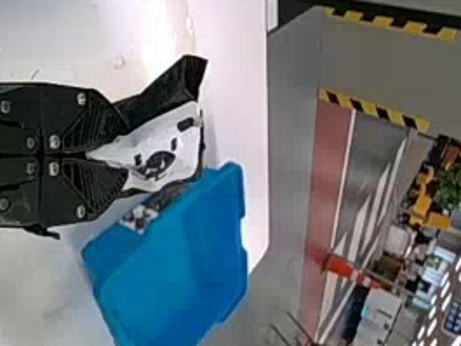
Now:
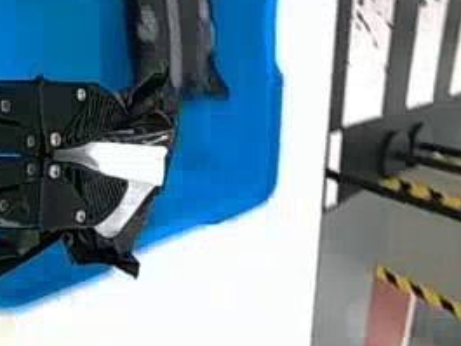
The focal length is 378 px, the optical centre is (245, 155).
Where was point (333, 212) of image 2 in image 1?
[275, 34]
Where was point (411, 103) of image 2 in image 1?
out of view
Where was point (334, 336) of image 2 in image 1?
[286, 157]
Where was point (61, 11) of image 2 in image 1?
out of view
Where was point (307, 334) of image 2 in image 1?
[263, 98]
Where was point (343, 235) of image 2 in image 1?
[287, 60]
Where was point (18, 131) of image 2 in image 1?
on the gripper
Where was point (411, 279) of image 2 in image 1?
[351, 95]
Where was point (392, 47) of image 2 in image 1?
out of view
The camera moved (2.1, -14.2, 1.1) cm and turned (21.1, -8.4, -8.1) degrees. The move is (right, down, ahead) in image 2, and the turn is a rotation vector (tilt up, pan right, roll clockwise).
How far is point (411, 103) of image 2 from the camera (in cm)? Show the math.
Same point in image 1: out of view, so can't triangulate
Depth ≈ 245.8 cm
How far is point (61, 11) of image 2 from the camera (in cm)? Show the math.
Same point in image 1: out of view, so can't triangulate
Depth ≈ 25.8 cm
